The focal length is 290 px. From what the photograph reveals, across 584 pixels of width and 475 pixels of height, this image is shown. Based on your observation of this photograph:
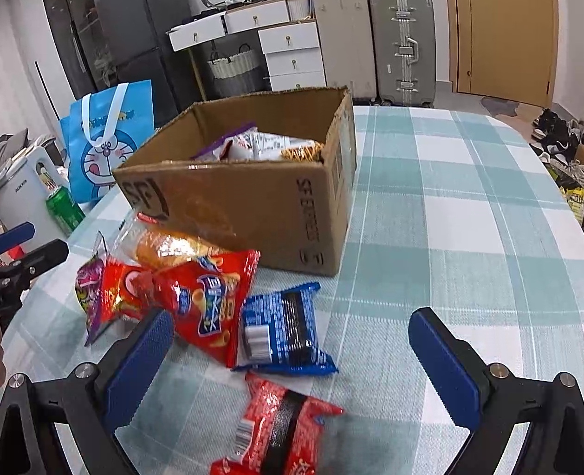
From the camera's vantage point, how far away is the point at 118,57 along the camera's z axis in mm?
1984

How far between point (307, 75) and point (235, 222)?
2115 millimetres

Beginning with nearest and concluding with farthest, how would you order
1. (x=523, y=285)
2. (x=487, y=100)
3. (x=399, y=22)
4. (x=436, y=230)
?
(x=523, y=285) → (x=436, y=230) → (x=399, y=22) → (x=487, y=100)

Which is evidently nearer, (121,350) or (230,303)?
(121,350)

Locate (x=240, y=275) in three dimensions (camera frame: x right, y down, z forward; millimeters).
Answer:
(-39, 28, 210)

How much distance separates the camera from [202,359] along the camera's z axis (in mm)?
215

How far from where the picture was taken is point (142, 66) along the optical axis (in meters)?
2.017

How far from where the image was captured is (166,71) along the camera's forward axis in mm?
2039

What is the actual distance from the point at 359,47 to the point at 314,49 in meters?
0.329

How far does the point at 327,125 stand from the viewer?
0.320 metres

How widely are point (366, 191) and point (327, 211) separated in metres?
0.157

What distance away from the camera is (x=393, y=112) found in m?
0.500

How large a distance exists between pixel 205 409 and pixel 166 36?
109.73 inches

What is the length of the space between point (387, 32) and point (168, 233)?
2.034 m

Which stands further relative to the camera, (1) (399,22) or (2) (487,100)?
(2) (487,100)

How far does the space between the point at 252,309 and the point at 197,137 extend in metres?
0.271

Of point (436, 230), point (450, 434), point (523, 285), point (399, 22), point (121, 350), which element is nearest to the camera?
point (121, 350)

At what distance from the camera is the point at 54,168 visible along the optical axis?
566mm

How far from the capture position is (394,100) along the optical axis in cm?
179.7

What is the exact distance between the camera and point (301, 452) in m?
0.130

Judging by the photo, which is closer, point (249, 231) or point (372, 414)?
point (372, 414)

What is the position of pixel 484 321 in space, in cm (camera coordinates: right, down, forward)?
(15.9, 7.1, 18.9)

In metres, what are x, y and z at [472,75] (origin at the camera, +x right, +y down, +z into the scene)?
(1.866, -1.650, 2.139)
